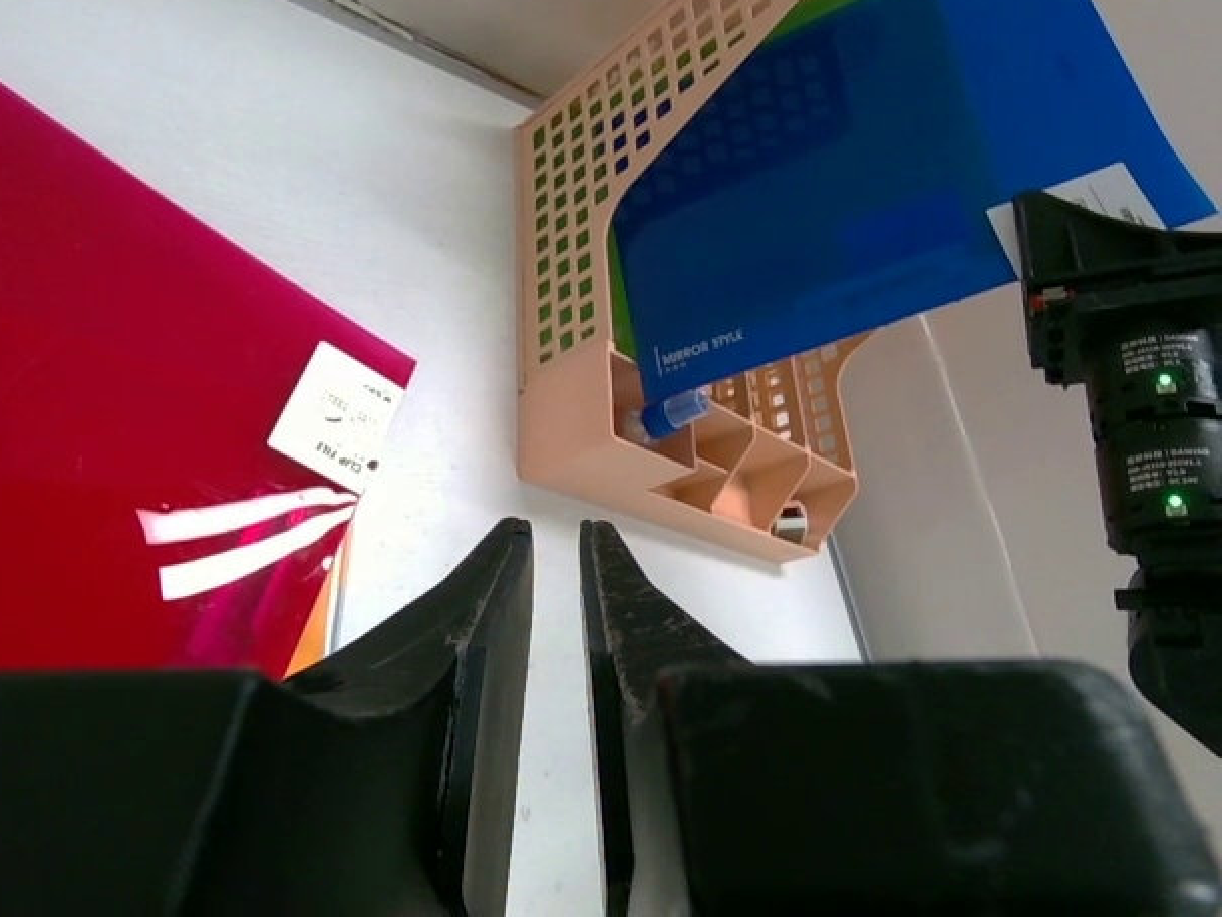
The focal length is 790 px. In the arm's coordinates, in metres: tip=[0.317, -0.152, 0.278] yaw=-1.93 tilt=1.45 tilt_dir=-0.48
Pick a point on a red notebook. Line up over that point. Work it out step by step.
Red notebook: at (127, 524)
Where the gripper would land: (134, 711)
Gap right in the picture ≈ -0.022 m
Gap up in the picture ≈ 0.072 m
Picture right, in the arm's axes = (cos(yaw), sin(yaw)) = (cos(-1.93), sin(-1.93)) = (-0.352, -0.936)
Picture up, in the arm's axes = (-sin(yaw), cos(yaw)) = (0.936, -0.352)
Move = gap right × picture right + gap up × picture up = -0.022 × (-0.352, -0.936) + 0.072 × (0.936, -0.352) = (0.075, -0.005) m
Target = tip + move = (0.317, -0.152) + (0.075, -0.005) = (0.392, -0.157) m
Length of the move = √(0.075² + (-0.005)²) = 0.075 m
Lined up before moving (within 0.02 m)? 0.075 ≥ 0.02, so no
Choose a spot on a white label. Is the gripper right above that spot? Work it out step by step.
White label: at (336, 416)
Where the gripper would land: (134, 711)
Gap right in the picture ≈ 0.056 m
Gap up in the picture ≈ 0.152 m
Picture right, in the arm's axes = (cos(yaw), sin(yaw)) = (cos(-1.93), sin(-1.93)) = (-0.352, -0.936)
Picture up, in the arm's axes = (-sin(yaw), cos(yaw)) = (0.936, -0.352)
Move = gap right × picture right + gap up × picture up = 0.056 × (-0.352, -0.936) + 0.152 × (0.936, -0.352) = (0.123, -0.106) m
Target = tip + move = (0.317, -0.152) + (0.123, -0.106) = (0.440, -0.258) m
Length of the move = √(0.123² + (-0.106)²) = 0.162 m
Lined up (within 0.02 m)? 0.162 ≥ 0.02, so no
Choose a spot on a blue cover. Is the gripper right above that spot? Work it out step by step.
Blue cover: at (809, 215)
Where the gripper would land: (134, 711)
Gap right in the picture ≈ 0.255 m
Gap up in the picture ≈ 0.303 m
Picture right, in the arm's axes = (cos(yaw), sin(yaw)) = (cos(-1.93), sin(-1.93)) = (-0.352, -0.936)
Picture up, in the arm's axes = (-sin(yaw), cos(yaw)) = (0.936, -0.352)
Move = gap right × picture right + gap up × picture up = 0.255 × (-0.352, -0.936) + 0.303 × (0.936, -0.352) = (0.194, -0.345) m
Target = tip + move = (0.317, -0.152) + (0.194, -0.345) = (0.511, -0.497) m
Length of the move = √(0.194² + (-0.345)²) = 0.396 m
Lined up (within 0.02 m)? 0.396 ≥ 0.02, so no
